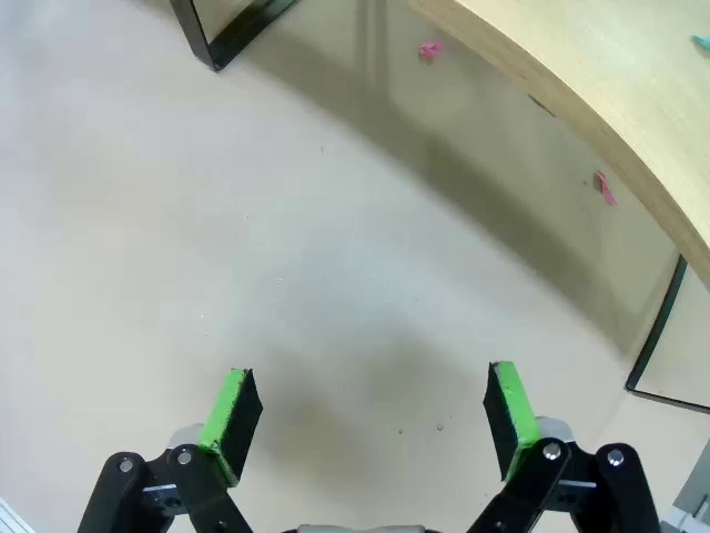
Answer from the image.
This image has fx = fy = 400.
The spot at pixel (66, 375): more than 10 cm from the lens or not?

yes

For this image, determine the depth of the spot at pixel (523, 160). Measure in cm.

26.1 cm

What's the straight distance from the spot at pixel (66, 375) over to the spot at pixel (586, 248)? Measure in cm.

38.3 cm

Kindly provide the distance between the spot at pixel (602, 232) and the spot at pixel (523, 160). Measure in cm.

8.5 cm

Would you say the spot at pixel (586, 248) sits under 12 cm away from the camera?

no

